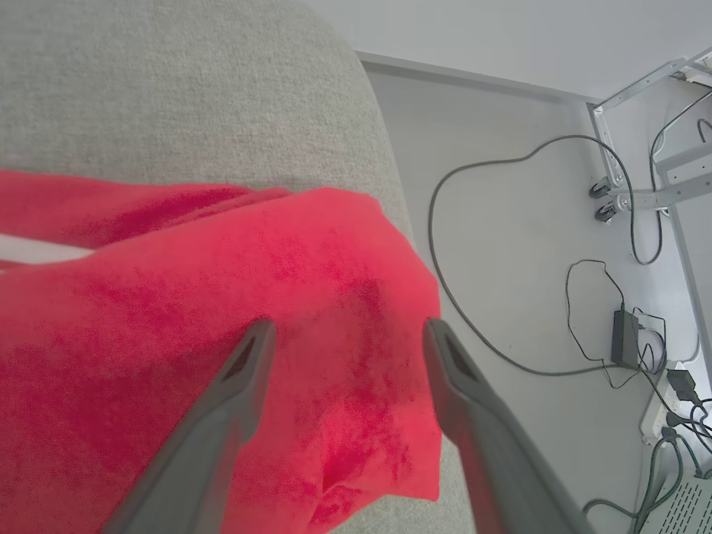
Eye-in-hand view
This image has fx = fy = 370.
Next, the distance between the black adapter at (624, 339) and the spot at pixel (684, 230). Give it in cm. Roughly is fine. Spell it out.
thirty-four centimetres
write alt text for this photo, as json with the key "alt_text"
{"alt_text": "two gripper fingers over a bright red cloth, with cables on the floor to the right"}
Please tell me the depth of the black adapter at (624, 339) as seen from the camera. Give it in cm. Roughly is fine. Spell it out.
seventy-one centimetres
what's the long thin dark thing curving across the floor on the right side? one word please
cable
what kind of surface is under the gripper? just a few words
a grey fabric-like surface
